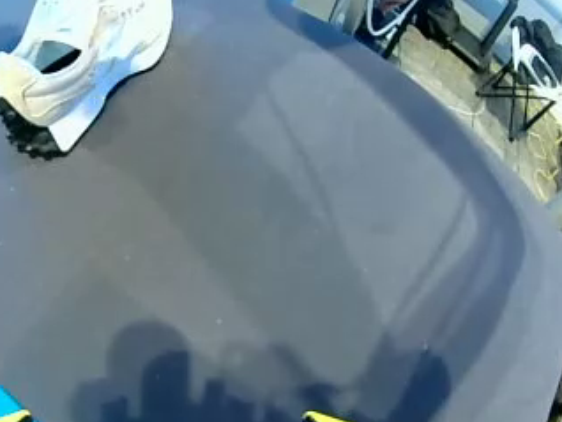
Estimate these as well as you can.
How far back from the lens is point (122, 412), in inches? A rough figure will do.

approximately 10 inches

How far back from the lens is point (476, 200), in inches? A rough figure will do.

approximately 19 inches

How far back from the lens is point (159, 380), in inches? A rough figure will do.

approximately 11 inches

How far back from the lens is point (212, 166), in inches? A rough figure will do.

approximately 15 inches

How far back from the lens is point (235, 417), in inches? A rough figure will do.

approximately 11 inches

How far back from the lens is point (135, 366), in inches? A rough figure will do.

approximately 11 inches

